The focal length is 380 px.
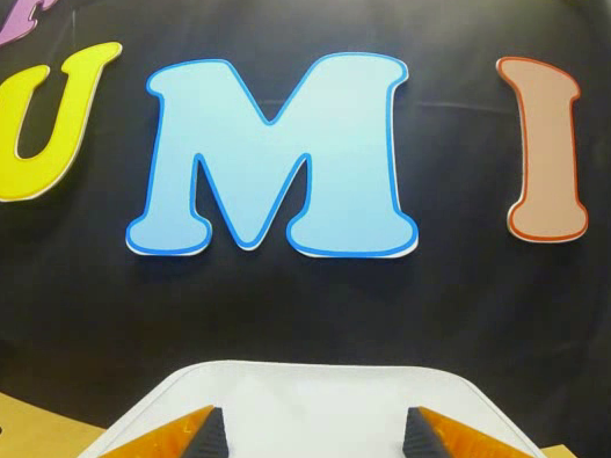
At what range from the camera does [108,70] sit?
47.4cm

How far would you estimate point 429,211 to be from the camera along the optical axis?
413mm

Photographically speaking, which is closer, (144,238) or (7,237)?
(144,238)

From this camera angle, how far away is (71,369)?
18.17 inches

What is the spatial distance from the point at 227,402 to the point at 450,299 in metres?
0.324

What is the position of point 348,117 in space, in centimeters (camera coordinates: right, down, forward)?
(4.9, -14.9, 41.3)

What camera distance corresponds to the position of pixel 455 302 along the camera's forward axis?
417 mm

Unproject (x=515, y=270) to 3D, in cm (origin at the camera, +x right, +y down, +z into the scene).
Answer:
(27.0, 5.5, 41.8)

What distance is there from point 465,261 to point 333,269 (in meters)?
0.162

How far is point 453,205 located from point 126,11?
65.8 centimetres

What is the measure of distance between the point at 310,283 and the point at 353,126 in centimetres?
21.2

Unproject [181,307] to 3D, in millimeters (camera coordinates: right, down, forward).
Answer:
(-157, 110, 435)

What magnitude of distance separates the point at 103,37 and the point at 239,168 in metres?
0.419

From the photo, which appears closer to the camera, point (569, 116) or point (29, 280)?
point (569, 116)

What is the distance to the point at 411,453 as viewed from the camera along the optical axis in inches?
4.96

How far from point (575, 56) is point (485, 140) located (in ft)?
0.964

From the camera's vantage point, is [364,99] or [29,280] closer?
[364,99]

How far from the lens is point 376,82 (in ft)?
1.370

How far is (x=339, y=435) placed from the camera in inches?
6.08

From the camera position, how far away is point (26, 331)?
0.465 meters

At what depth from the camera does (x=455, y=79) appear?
1.383 ft
